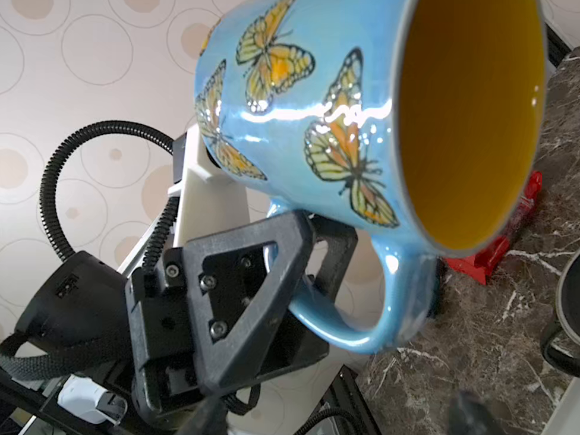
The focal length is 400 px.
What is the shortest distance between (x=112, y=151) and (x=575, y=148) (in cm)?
72.7

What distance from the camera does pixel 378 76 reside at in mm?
82

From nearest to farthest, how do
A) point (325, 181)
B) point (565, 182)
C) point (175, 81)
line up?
point (325, 181)
point (565, 182)
point (175, 81)

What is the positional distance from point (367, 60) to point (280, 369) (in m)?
0.158

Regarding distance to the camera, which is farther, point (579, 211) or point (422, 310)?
point (579, 211)

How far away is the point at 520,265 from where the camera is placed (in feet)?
1.671

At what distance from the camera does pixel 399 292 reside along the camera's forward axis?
0.121 meters

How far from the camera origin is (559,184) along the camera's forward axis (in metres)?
0.525

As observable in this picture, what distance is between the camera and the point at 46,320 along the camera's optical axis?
24.6cm

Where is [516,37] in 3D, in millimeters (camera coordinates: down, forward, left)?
(-52, 112, -70)

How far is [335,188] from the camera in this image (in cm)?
10.7

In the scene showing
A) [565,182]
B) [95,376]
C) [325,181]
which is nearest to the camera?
[325,181]

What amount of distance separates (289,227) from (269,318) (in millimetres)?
36

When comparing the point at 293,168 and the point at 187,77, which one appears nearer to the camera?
the point at 293,168

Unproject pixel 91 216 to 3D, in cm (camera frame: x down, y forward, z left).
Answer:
(-0.6, 70.6, 32.0)

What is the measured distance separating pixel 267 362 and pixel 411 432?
0.423 meters

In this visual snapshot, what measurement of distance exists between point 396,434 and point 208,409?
544 millimetres

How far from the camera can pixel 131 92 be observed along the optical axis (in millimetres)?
688

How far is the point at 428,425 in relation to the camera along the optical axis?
0.508m

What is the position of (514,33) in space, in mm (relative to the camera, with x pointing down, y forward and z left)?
(-53, 112, -70)

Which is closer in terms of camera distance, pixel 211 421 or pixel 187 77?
pixel 211 421

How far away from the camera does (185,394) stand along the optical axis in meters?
0.173

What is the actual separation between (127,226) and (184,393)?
0.591 meters
